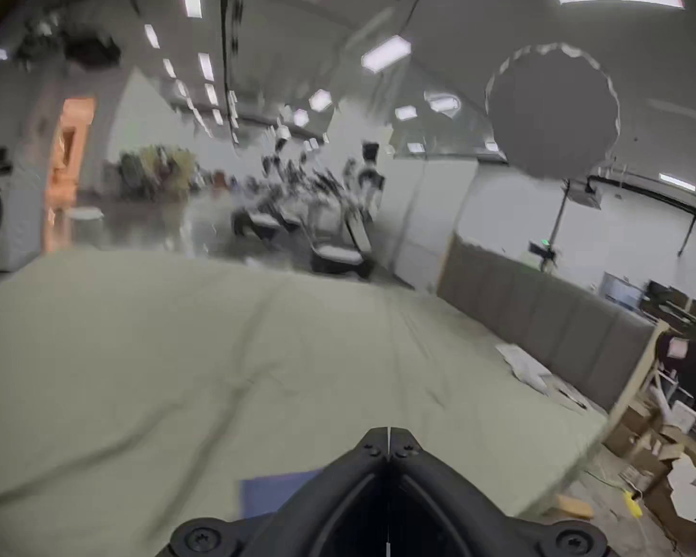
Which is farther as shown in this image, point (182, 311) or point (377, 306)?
point (377, 306)

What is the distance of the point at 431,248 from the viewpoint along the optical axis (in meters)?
3.268

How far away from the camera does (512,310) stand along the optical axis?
102.9cm

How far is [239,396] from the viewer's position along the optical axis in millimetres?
429

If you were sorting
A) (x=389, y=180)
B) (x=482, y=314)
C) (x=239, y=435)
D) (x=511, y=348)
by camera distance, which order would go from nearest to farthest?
(x=239, y=435)
(x=511, y=348)
(x=482, y=314)
(x=389, y=180)

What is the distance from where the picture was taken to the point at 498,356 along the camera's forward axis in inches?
36.49

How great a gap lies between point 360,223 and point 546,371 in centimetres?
241.9

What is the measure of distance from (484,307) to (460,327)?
0.154m

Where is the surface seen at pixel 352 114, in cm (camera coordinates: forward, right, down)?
(601.6, -3.9, -407.6)

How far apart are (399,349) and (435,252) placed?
2.617 metres

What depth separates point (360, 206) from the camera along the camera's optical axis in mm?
2833

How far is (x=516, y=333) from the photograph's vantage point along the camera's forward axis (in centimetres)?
99.0

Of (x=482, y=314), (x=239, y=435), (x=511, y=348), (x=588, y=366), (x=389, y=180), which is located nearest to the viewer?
(x=239, y=435)

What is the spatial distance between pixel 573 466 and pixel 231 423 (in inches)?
27.45

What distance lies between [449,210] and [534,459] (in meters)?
3.058

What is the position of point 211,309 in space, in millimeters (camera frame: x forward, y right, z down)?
(741, -406, 80)

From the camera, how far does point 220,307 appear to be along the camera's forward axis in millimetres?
779

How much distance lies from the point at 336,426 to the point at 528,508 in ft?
1.197

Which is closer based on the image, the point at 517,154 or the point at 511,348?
the point at 511,348

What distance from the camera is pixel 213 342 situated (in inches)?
22.65

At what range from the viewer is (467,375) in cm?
71.4

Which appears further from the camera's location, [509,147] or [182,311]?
[509,147]

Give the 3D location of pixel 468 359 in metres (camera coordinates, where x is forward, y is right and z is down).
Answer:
(0.838, 0.411, 0.276)
